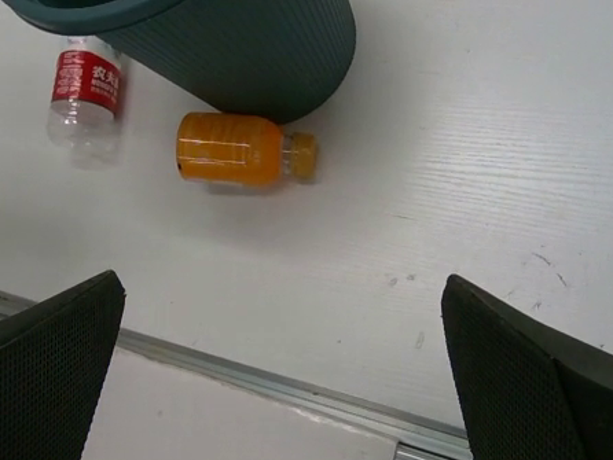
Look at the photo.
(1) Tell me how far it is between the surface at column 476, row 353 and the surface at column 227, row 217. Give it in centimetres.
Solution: about 41.2 cm
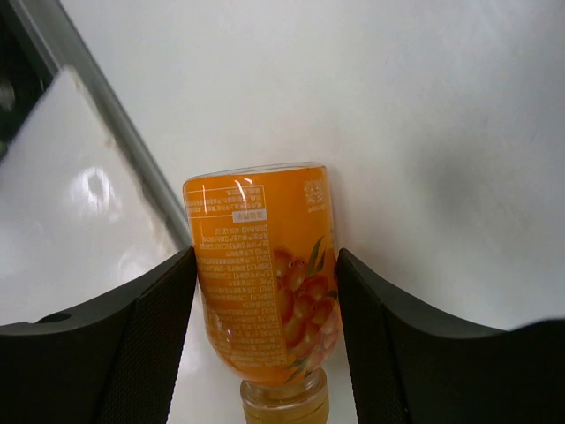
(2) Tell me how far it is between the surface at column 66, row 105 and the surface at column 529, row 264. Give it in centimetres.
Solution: about 27.8 cm
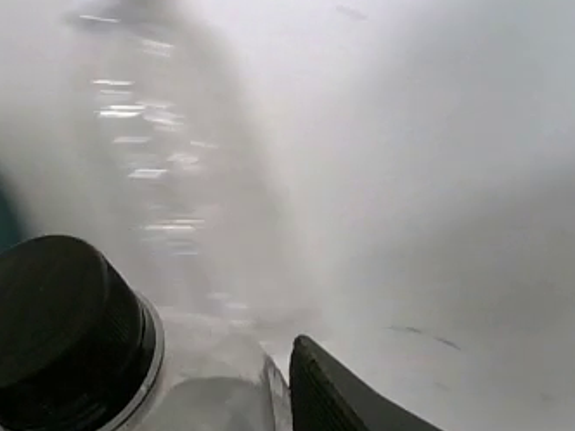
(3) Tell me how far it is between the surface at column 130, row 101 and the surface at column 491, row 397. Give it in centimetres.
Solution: about 24.7 cm
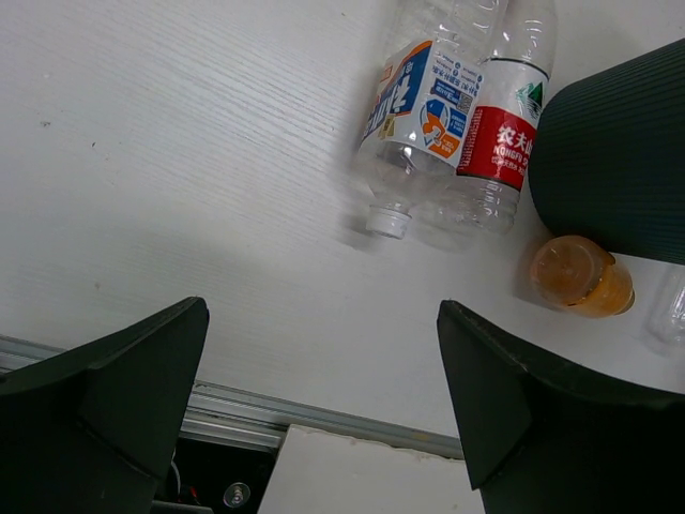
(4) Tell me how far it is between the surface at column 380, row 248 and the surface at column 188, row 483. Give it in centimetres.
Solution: about 23.0 cm
